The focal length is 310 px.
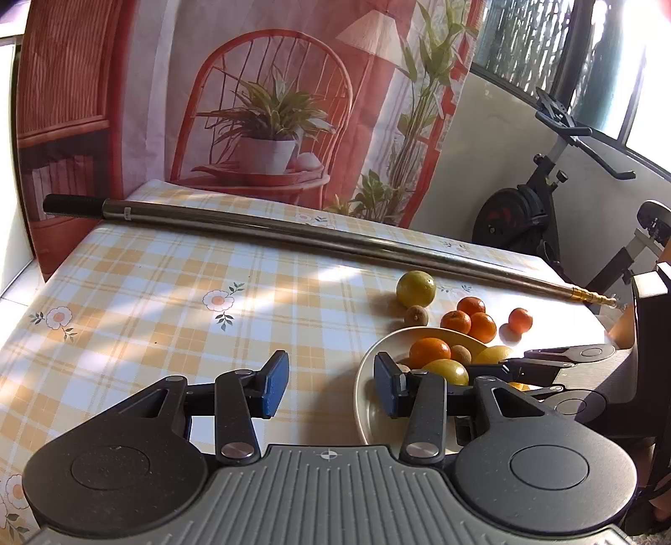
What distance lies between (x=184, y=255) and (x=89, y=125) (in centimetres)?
33.3

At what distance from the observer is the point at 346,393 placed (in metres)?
0.247

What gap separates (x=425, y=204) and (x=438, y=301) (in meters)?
1.239

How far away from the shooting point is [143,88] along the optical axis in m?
0.391

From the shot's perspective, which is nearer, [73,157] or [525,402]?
[525,402]

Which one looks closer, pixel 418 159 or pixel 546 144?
pixel 418 159

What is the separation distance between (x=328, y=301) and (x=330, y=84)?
553 millimetres

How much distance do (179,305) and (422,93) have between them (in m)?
0.909

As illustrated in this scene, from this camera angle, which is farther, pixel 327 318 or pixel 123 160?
pixel 123 160

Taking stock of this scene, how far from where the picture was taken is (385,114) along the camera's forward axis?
0.785m

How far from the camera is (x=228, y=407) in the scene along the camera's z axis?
78 millimetres

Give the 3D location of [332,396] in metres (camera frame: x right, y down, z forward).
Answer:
(0.002, 0.091, 0.241)

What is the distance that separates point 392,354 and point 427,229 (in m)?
1.445

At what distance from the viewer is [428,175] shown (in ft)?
3.537

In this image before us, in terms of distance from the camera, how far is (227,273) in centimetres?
33.3

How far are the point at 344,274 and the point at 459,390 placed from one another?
29.7 cm

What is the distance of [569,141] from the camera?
905 mm

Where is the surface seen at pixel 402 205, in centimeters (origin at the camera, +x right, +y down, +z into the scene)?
(25.9, -28.0, 107.8)

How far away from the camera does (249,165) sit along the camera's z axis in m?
0.637

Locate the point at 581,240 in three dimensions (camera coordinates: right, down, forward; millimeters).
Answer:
(1121, -190, 1052)

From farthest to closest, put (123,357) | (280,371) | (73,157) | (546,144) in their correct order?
(546,144), (73,157), (123,357), (280,371)

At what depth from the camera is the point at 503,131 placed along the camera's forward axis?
1.299 meters

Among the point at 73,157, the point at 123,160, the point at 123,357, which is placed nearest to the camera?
the point at 123,357
